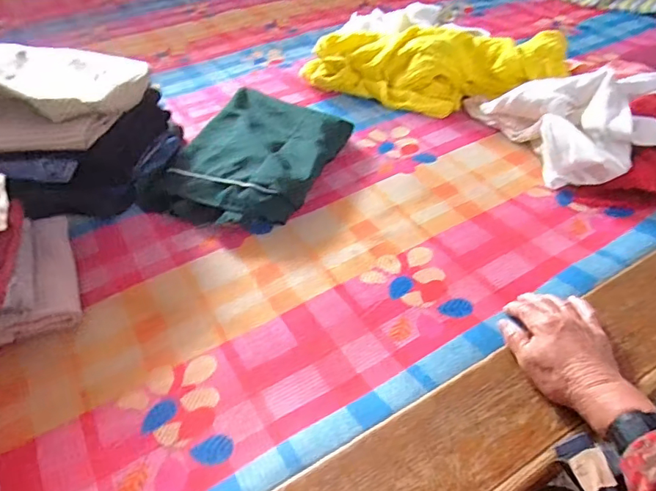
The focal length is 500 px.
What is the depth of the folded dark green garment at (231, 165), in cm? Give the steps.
Opposite edges: (137, 201), (352, 124)
True size ≈ 38.8 cm
Size in the image = √((352 − 137)² + (201 − 124)²) = 228 px
Distance = focal length × true size / size in the image = 500 × 38.8 / 228 = 85.1 cm
